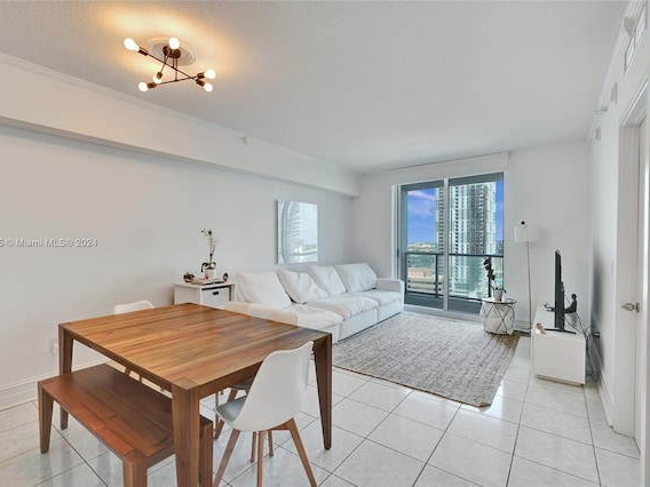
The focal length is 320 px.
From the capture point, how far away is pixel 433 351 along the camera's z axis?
3738mm

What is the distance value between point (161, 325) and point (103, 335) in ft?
1.09

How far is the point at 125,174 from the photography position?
3136mm

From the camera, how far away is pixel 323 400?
193cm

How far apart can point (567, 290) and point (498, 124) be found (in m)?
2.54

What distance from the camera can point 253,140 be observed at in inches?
161

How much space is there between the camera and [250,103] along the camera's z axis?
3.05 meters

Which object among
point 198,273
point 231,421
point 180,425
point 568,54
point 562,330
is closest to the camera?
point 180,425

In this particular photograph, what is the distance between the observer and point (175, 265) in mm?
3549

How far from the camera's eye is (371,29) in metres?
1.98

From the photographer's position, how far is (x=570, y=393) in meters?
2.77

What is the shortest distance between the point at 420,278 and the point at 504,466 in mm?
4310

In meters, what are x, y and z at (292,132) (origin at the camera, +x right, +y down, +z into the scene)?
(-0.40, -1.34, 3.84)

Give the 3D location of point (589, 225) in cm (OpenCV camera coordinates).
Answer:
(330, -22, 407)

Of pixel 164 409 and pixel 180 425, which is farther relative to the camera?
pixel 164 409

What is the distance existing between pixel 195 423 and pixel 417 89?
2859 millimetres

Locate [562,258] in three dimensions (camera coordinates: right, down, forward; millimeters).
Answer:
(3252, 211, 4474)

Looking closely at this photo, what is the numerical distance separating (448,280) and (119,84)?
16.9 feet

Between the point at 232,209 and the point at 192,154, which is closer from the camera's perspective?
the point at 192,154

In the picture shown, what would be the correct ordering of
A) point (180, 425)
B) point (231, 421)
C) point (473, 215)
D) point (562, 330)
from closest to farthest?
1. point (180, 425)
2. point (231, 421)
3. point (562, 330)
4. point (473, 215)

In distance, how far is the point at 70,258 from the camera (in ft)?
9.12

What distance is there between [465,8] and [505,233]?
382cm
